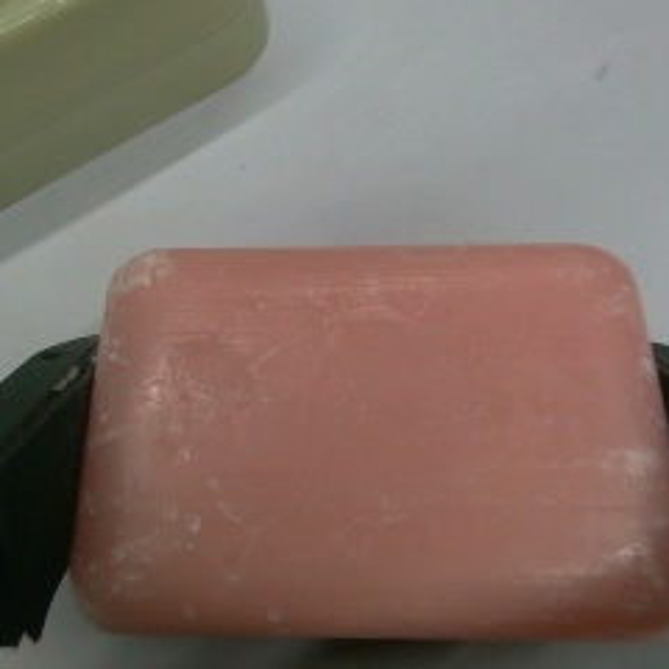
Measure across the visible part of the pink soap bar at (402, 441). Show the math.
Physical size ≈ 6.8 cm
Edge pixels: (90, 441), (667, 441)
Apparent size = 667 - 90 = 577 px
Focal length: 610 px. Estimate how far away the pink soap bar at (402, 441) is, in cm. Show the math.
Depth = focal length × physical size / apparent size = 610 × 6.8 / 577 = 7.2 cm
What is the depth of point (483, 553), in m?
0.066
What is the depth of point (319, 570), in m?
0.066
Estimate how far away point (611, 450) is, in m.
0.069
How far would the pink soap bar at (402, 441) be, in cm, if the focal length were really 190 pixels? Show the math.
Depth = focal length × physical size / apparent size = 190 × 6.8 / 577 = 2.2 cm
